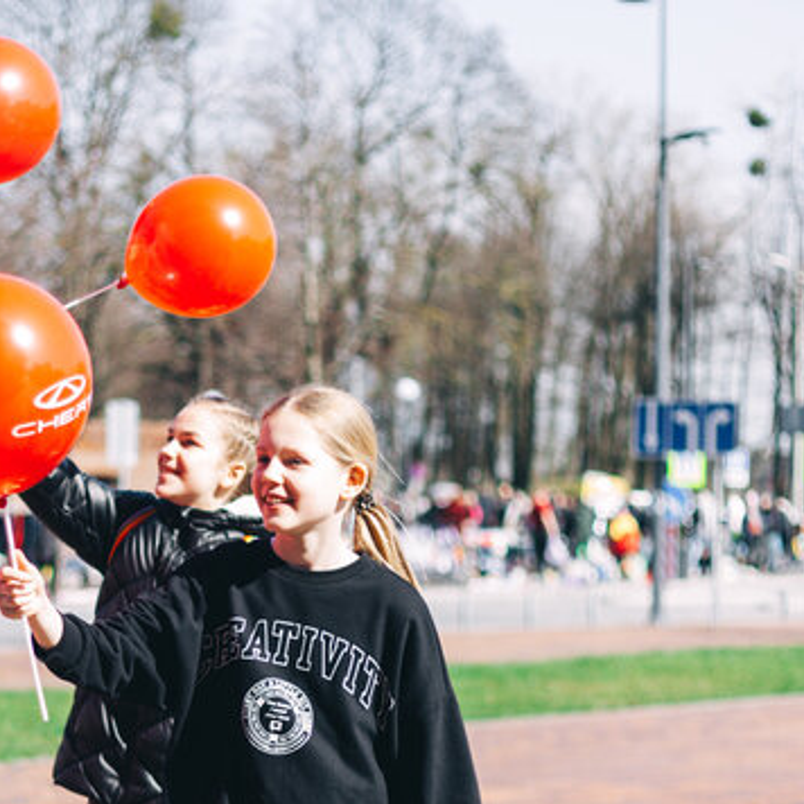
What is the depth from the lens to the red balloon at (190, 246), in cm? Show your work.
Opposite edges: (126, 246), (277, 246)
Physical size across the view: about 30.3 cm
Size in pixels = 277 - 126 = 151 px
Focal length: about 2000 px
Distance from the camera = focal length * physical size / size in pixels = 2000 * 30.3 / 151 = 401.3 cm
